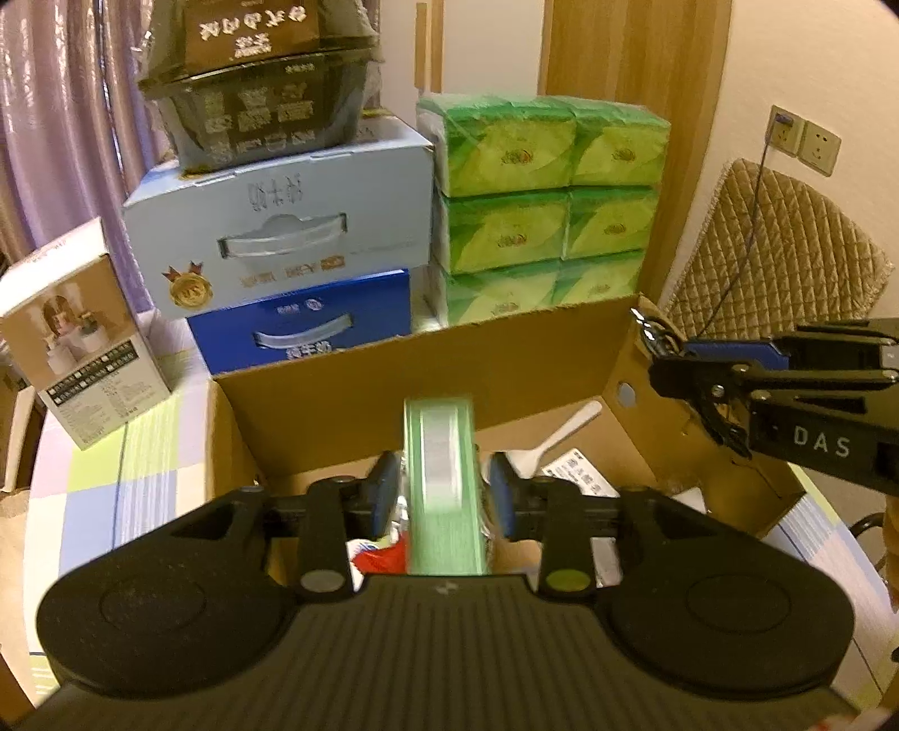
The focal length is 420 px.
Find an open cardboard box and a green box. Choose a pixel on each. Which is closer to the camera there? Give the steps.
Open cardboard box: at (427, 366), depth ≈ 29.2 cm
Green box: at (445, 484), depth ≈ 12.5 cm
Comparison: 12.5 < 29.2
Closer: green box
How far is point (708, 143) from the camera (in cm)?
72.4
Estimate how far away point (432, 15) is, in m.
0.663
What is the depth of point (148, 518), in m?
0.284
